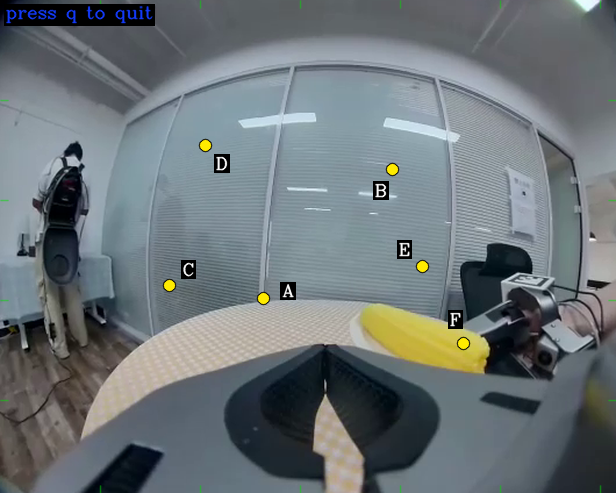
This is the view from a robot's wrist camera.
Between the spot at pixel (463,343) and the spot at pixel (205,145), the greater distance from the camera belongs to the spot at pixel (205,145).
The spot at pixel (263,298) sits 100 cm from the camera.
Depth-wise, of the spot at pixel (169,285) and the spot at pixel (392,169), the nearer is the spot at pixel (392,169).
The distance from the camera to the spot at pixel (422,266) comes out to 87 cm.
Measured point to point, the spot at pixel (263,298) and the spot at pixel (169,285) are 81 cm apart.
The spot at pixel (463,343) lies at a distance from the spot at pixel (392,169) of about 103 cm.
